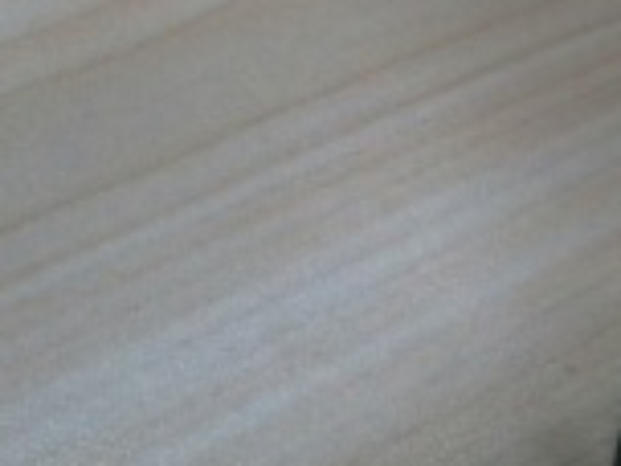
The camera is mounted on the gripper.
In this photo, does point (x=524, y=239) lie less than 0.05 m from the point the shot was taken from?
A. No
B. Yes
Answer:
A. No
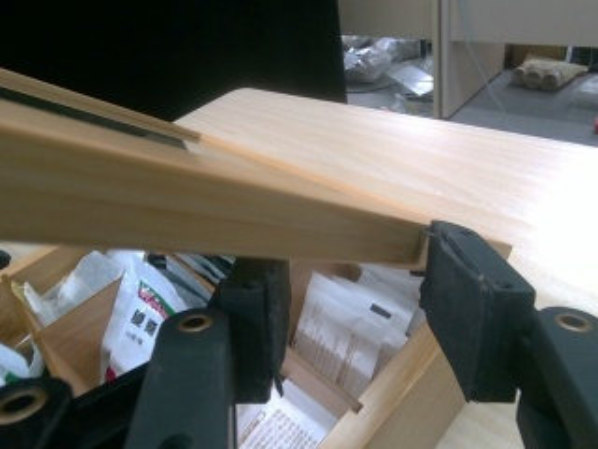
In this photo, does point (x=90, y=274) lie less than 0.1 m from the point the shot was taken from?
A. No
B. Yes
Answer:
A. No
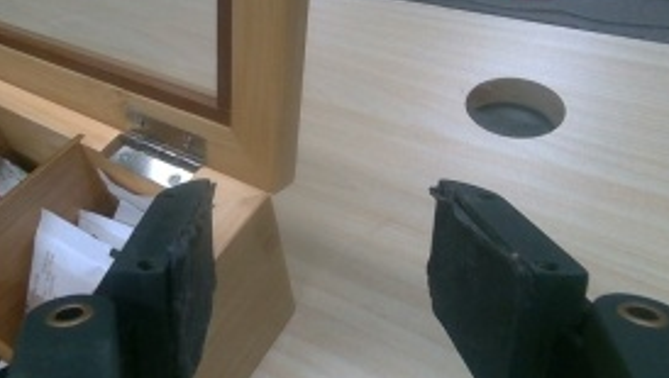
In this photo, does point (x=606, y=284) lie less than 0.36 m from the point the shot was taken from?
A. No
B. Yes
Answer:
B. Yes
